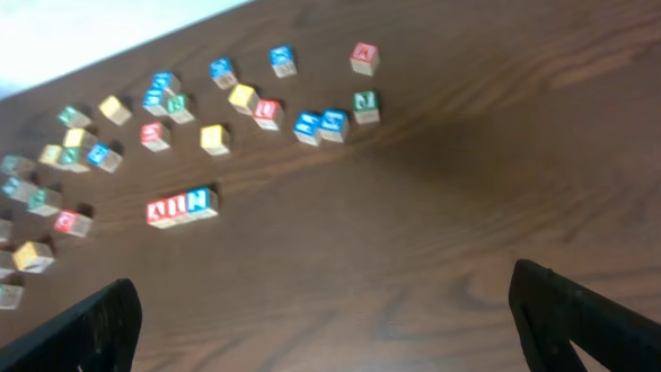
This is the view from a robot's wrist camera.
For the fingertips to be even with the yellow-faced cube at pixel (216, 135), the arm must advance 41.0 cm.
To line the gripper up with the yellow-faced cube at pixel (216, 135), it needs to move 13.9 cm to the left.
